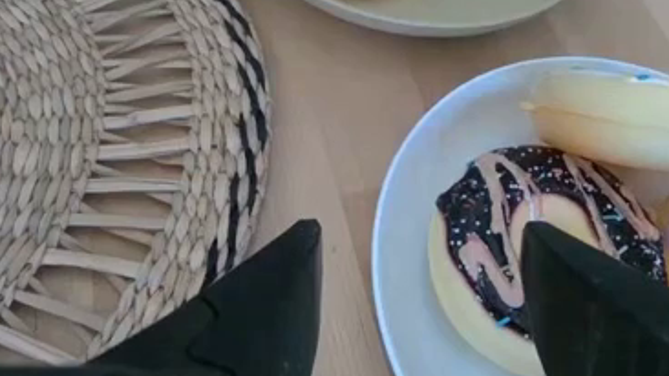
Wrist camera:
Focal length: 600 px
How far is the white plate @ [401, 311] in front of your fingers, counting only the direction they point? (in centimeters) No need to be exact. 7 cm.
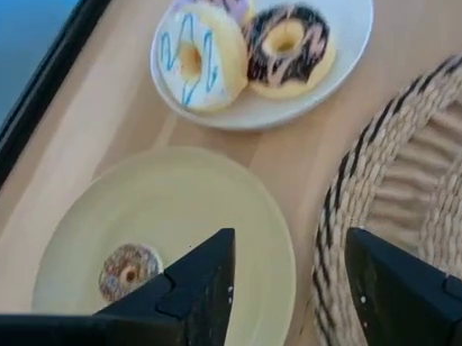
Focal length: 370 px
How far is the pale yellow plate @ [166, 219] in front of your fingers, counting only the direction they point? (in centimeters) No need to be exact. 16 cm.
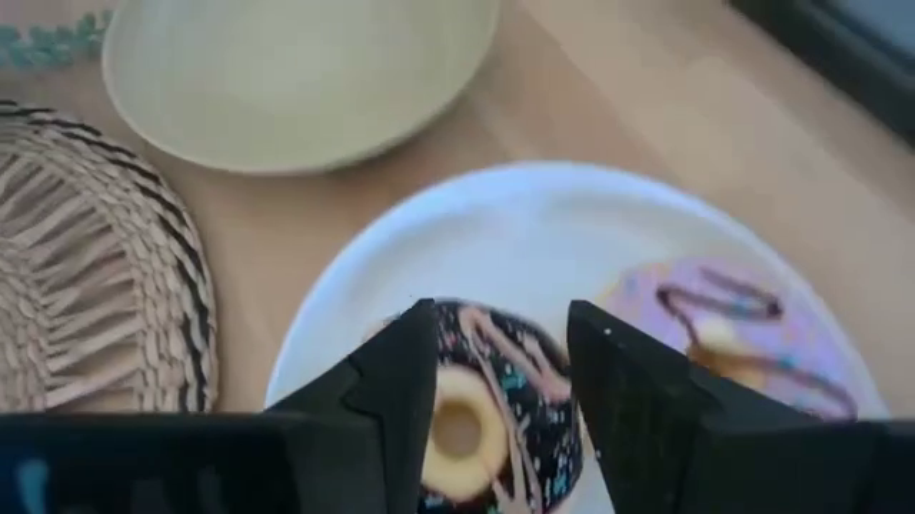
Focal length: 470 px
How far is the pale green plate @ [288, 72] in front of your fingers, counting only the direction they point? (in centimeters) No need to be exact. 17 cm.
